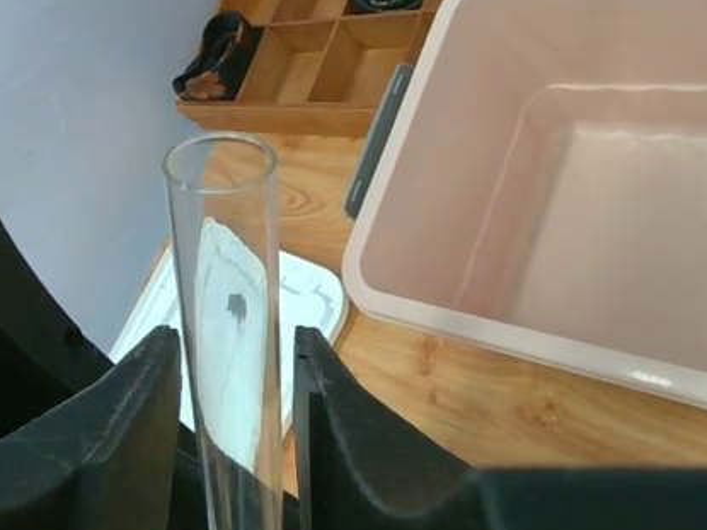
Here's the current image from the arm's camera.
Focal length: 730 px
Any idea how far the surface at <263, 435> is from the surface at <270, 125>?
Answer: About 0.556 m, straight-line.
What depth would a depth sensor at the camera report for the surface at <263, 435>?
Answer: 0.149 m from the camera.
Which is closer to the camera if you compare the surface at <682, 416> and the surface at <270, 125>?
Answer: The surface at <682, 416>, it seems.
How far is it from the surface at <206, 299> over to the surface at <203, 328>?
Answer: 0.007 m
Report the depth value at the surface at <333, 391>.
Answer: 0.107 m from the camera.
